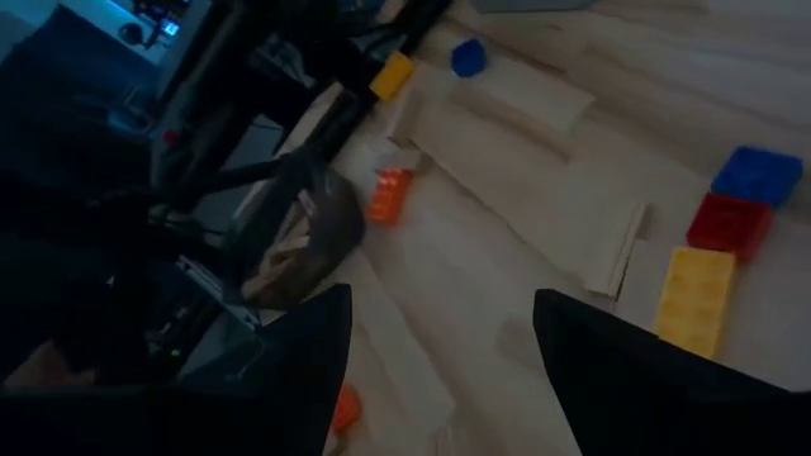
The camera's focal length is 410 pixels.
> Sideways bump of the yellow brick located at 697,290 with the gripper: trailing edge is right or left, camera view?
Left.
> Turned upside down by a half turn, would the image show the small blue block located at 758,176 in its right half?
No.
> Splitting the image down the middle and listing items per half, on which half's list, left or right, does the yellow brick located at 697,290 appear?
Right.
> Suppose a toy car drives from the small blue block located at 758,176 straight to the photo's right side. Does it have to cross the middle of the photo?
No.
